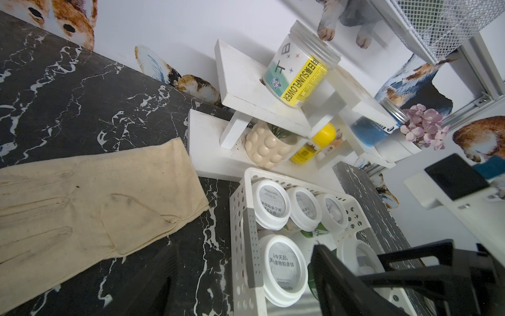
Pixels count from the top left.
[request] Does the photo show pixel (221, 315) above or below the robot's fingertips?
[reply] Below.
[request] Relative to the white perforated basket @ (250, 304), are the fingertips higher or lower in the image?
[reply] Higher.
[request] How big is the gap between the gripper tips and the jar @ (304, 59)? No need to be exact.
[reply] 24 centimetres.
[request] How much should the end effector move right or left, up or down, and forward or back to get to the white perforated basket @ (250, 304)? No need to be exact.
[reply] Right 0 centimetres, down 13 centimetres, forward 4 centimetres.
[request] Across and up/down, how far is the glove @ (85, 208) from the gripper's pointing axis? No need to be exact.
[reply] Left 18 centimetres, down 5 centimetres.
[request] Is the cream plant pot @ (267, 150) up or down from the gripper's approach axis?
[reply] Down.
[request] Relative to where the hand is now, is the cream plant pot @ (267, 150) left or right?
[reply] Right.
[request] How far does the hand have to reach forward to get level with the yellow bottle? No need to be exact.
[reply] 33 centimetres.
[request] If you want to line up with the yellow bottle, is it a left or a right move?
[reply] Right.
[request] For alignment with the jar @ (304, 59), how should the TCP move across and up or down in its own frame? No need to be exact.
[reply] Right 8 centimetres, up 9 centimetres.
